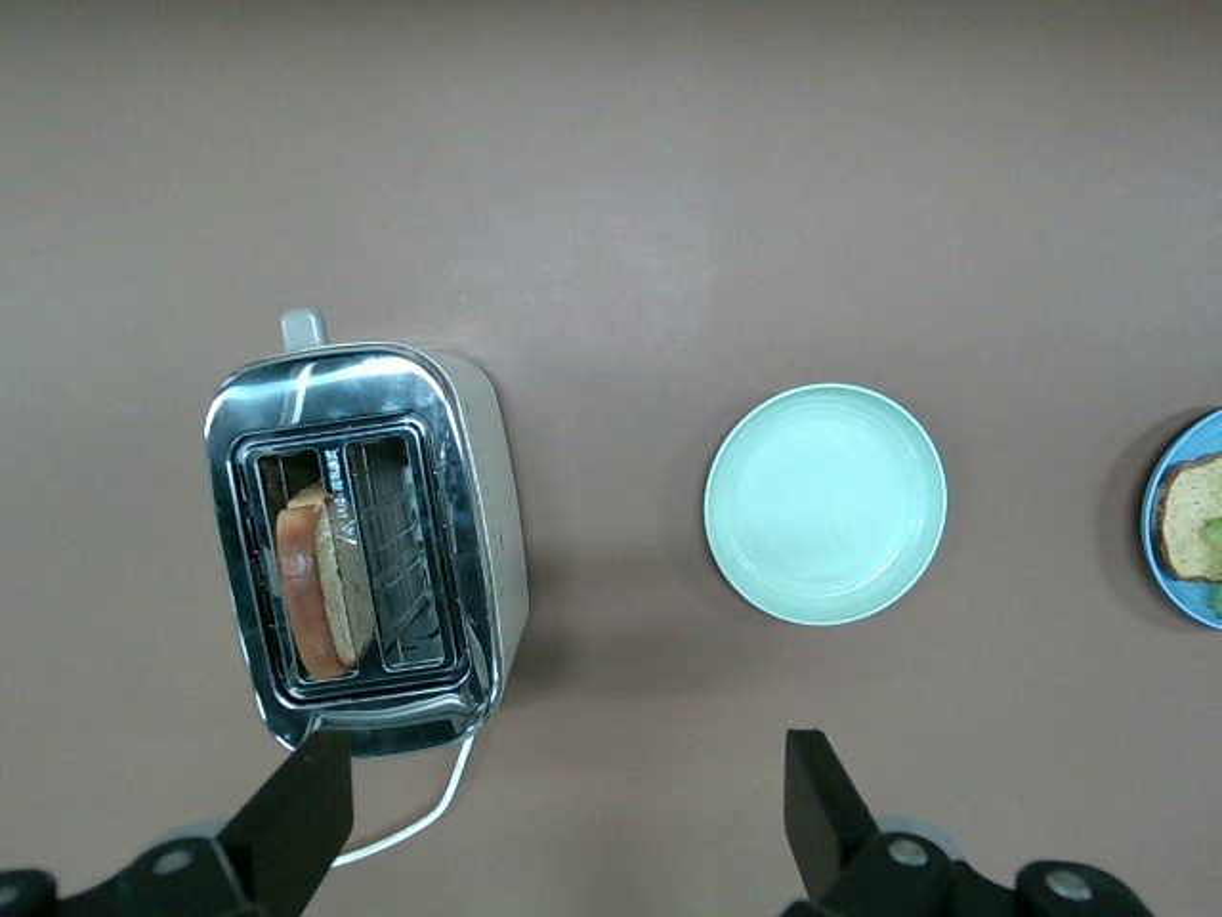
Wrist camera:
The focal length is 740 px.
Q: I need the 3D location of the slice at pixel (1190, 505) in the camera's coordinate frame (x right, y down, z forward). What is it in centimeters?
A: (47.5, 3.2, 60.7)
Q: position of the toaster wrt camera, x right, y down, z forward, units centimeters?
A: (-12.9, -2.4, 42.4)
